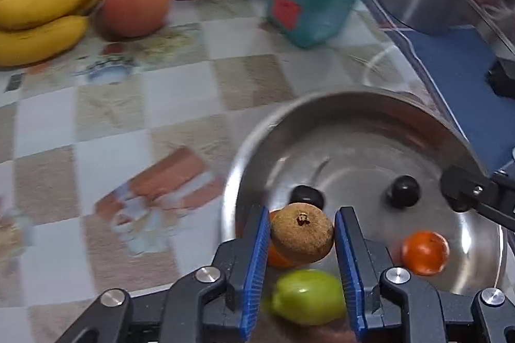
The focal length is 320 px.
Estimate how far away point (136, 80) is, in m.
0.258
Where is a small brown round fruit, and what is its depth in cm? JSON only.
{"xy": [302, 231], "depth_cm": 11.6}
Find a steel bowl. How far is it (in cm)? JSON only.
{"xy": [474, 160], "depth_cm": 25.9}
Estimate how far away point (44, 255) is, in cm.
16.6
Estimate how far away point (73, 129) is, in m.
0.219
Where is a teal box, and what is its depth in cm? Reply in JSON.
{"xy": [314, 10], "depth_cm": 28.4}
